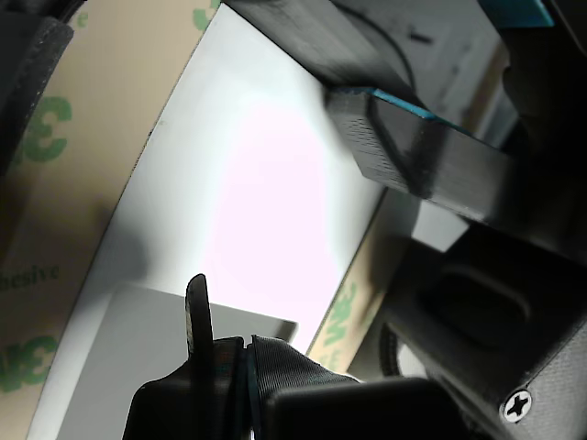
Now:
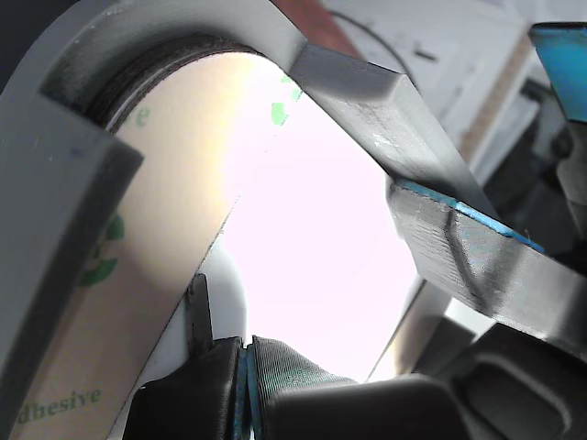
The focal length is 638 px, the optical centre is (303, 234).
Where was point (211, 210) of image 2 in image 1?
[148, 102]
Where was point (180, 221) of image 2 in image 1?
[121, 109]
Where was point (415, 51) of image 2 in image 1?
[410, 35]
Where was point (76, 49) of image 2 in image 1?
out of view
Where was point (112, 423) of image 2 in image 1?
[73, 305]
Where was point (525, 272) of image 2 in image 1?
[452, 154]
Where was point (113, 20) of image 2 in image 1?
out of view
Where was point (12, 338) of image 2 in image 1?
out of view
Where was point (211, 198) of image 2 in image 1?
[147, 91]
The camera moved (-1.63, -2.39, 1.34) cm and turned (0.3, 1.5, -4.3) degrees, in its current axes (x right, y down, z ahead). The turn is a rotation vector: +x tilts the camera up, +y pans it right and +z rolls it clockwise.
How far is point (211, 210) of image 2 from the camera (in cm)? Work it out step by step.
Same point in image 1: (148, 102)
Lens distortion: too large to triangulate
Depth by eye: about 10.6 cm
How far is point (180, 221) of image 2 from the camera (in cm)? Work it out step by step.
Same point in image 1: (121, 109)
Lens distortion: too large to triangulate
Depth by eye: about 10.1 cm
